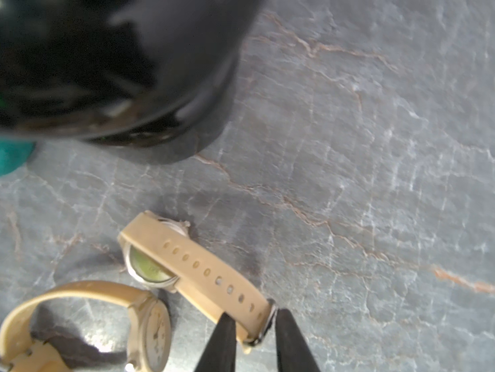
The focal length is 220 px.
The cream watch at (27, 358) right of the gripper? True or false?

False.

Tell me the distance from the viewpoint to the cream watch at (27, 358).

10.8 cm.

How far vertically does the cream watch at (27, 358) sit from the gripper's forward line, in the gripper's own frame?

2.6 cm down.

